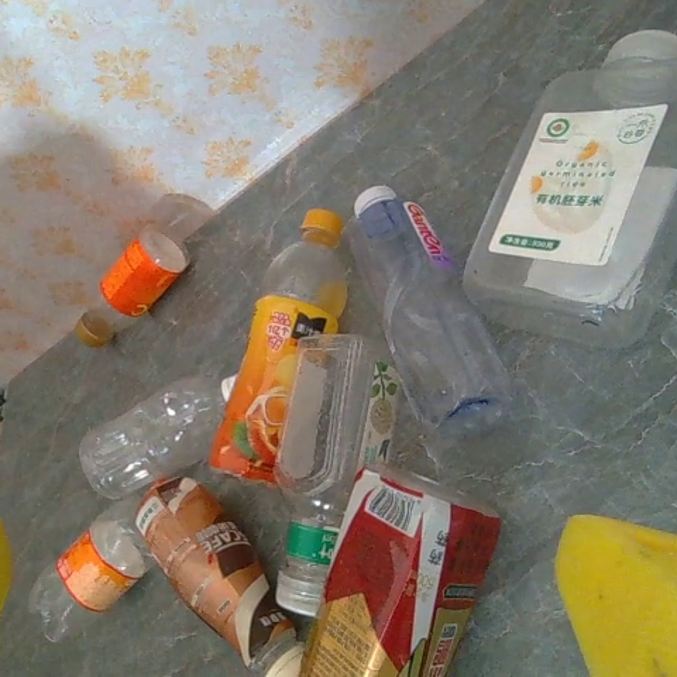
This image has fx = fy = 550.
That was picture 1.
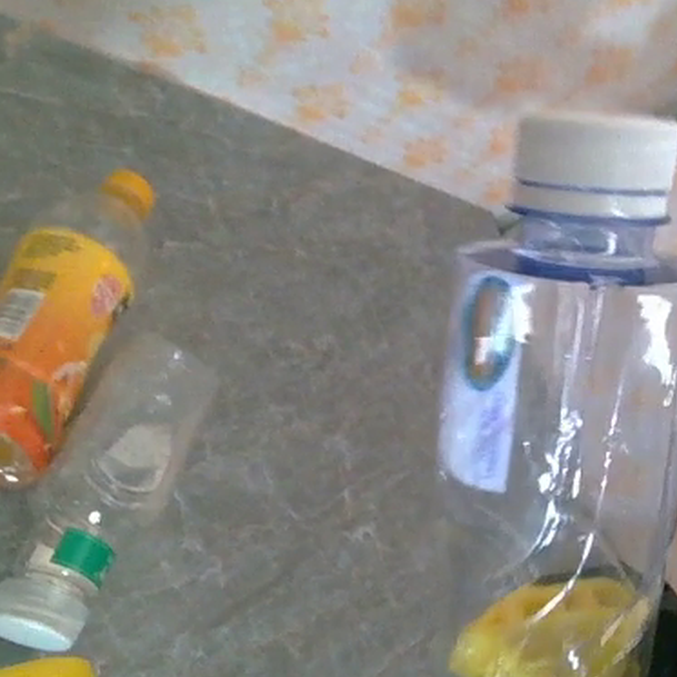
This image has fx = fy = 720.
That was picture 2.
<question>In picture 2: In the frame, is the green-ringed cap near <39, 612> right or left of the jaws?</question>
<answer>left</answer>
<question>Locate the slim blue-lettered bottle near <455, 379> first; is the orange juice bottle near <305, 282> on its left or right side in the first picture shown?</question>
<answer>left</answer>
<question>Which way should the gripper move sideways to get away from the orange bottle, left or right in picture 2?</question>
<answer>right</answer>
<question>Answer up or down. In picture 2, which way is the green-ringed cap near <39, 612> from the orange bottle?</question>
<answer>down</answer>
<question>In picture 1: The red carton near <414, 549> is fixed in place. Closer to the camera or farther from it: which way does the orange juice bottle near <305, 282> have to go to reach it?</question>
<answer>closer</answer>
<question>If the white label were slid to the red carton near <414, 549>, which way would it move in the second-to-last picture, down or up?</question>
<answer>down</answer>
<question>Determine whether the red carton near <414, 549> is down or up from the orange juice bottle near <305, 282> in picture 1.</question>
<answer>down</answer>
